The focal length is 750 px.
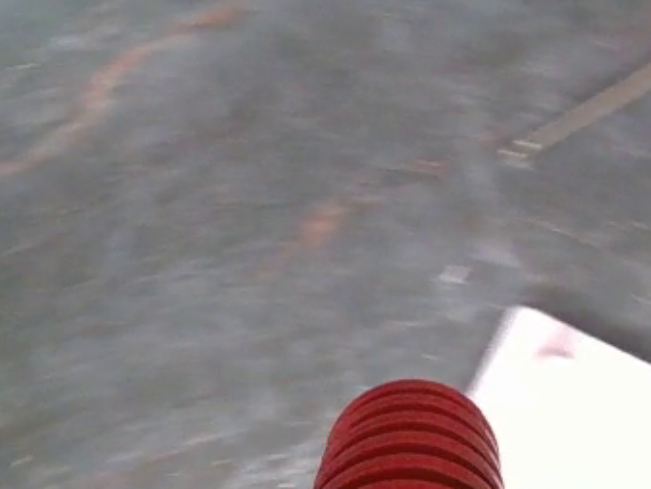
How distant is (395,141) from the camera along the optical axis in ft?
0.937

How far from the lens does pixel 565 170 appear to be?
268 millimetres

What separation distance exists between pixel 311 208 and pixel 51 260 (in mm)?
109

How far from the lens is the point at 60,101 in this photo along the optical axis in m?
0.323

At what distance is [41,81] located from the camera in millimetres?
327

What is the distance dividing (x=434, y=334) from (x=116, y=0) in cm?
19.4

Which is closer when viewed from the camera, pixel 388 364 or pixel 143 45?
pixel 388 364

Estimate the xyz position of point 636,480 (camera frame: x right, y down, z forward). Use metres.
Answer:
(0.102, 0.077, 0.233)

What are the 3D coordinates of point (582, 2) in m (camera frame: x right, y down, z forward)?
(0.097, -0.090, 0.279)

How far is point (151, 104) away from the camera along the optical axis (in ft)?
1.026

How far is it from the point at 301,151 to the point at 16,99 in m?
0.129

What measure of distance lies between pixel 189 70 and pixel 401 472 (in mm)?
247

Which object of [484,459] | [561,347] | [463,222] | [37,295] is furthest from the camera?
[37,295]

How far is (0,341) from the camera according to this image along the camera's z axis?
30.7 centimetres

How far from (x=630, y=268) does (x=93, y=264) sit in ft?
0.673

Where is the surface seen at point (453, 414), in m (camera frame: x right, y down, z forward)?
(0.020, 0.026, 0.112)

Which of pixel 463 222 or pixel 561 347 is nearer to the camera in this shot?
pixel 561 347

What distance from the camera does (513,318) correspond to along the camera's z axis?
0.262 metres

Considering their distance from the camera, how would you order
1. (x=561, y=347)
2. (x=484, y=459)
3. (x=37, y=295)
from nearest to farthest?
(x=484, y=459), (x=561, y=347), (x=37, y=295)

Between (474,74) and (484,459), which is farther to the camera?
(474,74)

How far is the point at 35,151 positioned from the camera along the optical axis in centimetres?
32.1

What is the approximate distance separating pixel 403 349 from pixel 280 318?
48mm

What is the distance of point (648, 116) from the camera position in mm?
265
